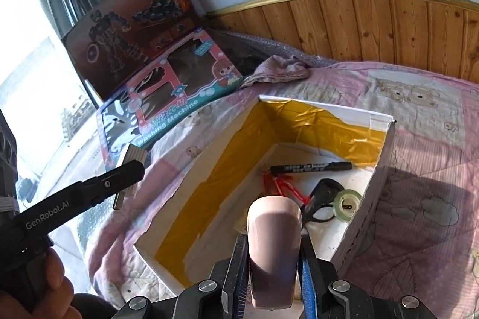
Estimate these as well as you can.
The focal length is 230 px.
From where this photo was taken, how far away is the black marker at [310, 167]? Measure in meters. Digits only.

0.378

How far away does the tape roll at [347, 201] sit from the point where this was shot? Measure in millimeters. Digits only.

331

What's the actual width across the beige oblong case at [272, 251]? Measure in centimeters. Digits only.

2.3

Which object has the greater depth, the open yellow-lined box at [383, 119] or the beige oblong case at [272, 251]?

open yellow-lined box

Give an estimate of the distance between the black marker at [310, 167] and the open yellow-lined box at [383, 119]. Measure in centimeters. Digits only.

14.8

